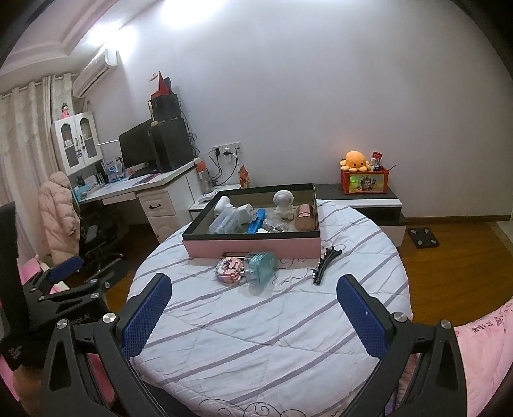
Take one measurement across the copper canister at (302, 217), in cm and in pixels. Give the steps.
Physical size ≈ 4.3 cm
Edges: (295, 217), (315, 217)
Size in pixels = 315 - 295 = 20 px
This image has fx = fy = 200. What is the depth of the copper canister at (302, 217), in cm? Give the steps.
Distance = focal length · physical size / size in pixels = 200 · 4.3 / 20 = 43.0 cm
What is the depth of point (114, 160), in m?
1.824
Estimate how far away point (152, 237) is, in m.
2.048
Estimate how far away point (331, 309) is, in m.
0.249
